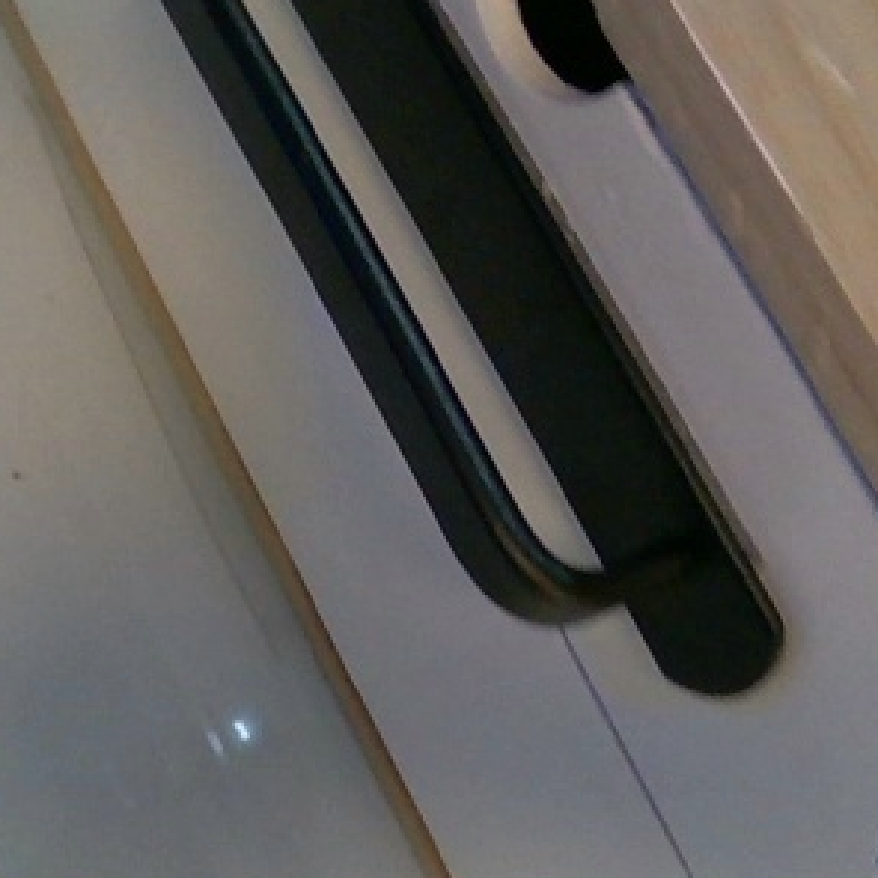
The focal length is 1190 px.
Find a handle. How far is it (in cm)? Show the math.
Position in the image: (680, 572)
Edge pixels: (330, 311), (537, 195)
Apparent size = sqrt((537 - 330)**2 + (311 - 195)**2) = 237 px
Actual size ~ 3.8 cm
Depth = focal length * actual size / apparent size = 1190 * 3.8 / 237 = 19.1 cm
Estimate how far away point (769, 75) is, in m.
0.16
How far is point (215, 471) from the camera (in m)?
0.36
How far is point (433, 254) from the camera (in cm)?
20.0
